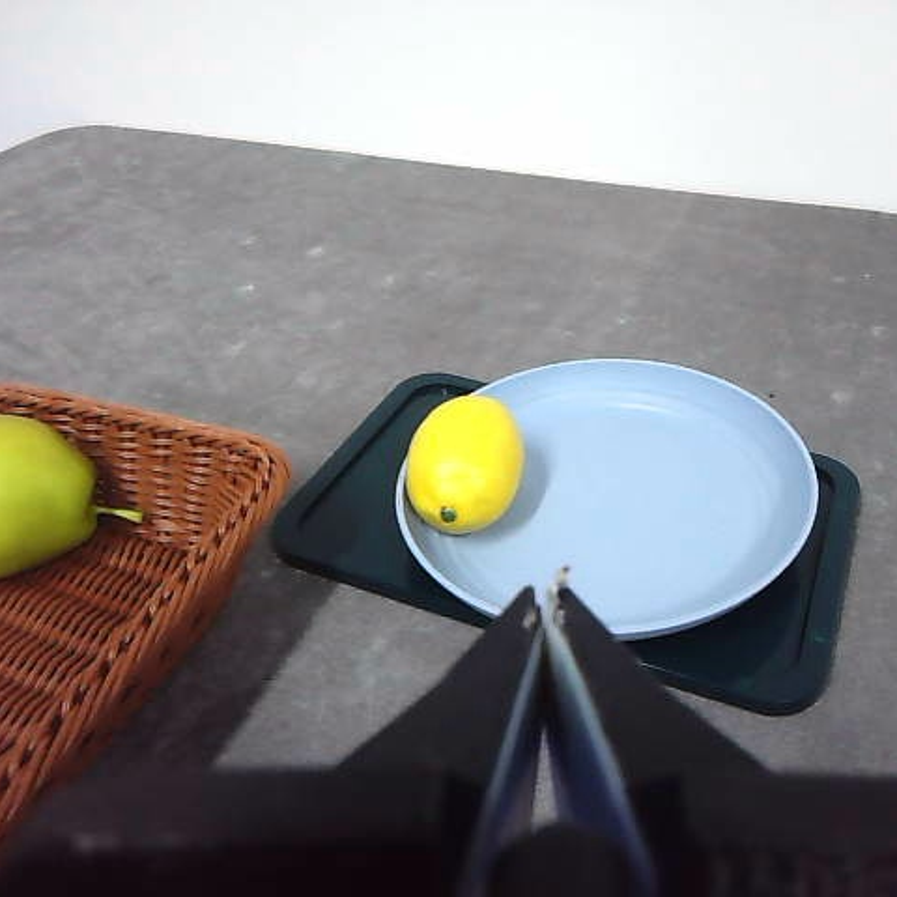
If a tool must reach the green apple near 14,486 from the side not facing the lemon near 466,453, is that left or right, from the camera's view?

left

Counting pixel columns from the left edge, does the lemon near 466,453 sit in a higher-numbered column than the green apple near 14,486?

yes

